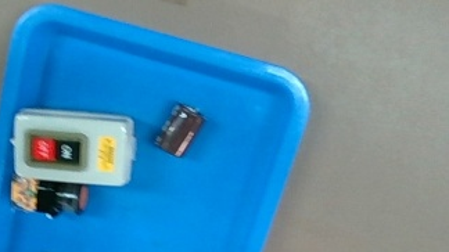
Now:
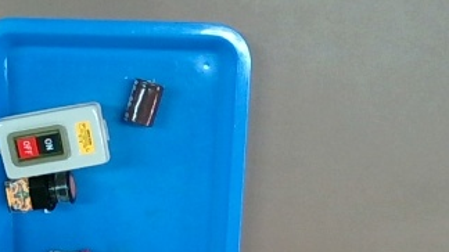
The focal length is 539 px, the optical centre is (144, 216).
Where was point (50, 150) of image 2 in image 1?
[67, 158]
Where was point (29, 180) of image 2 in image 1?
[39, 181]
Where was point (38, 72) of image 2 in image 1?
[77, 68]
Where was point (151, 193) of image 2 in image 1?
[165, 224]
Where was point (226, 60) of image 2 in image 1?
[281, 106]
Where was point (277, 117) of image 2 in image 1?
[321, 180]
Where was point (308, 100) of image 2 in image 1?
[359, 171]
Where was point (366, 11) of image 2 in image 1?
out of view
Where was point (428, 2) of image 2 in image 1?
out of view
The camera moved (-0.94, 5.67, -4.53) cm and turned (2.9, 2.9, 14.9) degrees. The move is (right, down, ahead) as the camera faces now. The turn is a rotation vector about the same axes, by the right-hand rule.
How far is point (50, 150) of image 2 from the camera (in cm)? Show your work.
Match in image 1: (67, 158)
Lens distortion: small
Without the rotation = (67, 158) rotated by (-2.9, -2.9, -14.9) degrees = (31, 210)
Parallax in y = 210 - 150 = 60 px
Pixels from centre = 210 - 216 = -6 px
Depth = (focal length * move down - pixels from centre * move ahead) / parallax = (539 * 5.67 - (-6) * (-4.53)) / 60 = (3056.13 - 27.18) / 60 = 3028.95 / 60 = 50.5 cm
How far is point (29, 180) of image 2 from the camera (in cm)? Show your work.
Match in image 1: (39, 181)
Lens distortion: small
Without the rotation = (39, 181) rotated by (-2.9, -2.9, -14.9) degrees = (9, 240)
Parallax in y = 240 - 180 = 60 px
Pixels from centre = 240 - 216 = 24 px
Depth = (focal length * move down - pixels from centre * move ahead) / parallax = (539 * 5.67 - 24 * (-4.53)) / 60 = (3056.13 - (-108.72)) / 60 = 3164.85 / 60 = 52.7 cm
